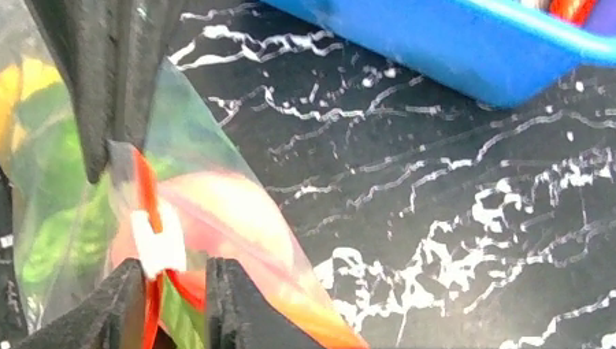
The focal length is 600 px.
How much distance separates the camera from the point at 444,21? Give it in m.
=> 0.419 metres.
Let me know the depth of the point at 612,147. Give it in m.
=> 0.505 metres.
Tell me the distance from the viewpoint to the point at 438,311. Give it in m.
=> 0.429 metres.
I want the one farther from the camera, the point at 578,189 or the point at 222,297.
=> The point at 578,189.
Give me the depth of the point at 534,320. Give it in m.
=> 0.438 metres.
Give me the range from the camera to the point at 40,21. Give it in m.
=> 0.156 metres.
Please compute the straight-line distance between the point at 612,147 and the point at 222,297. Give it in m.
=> 0.467 metres.
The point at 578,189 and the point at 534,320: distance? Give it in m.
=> 0.112 metres.
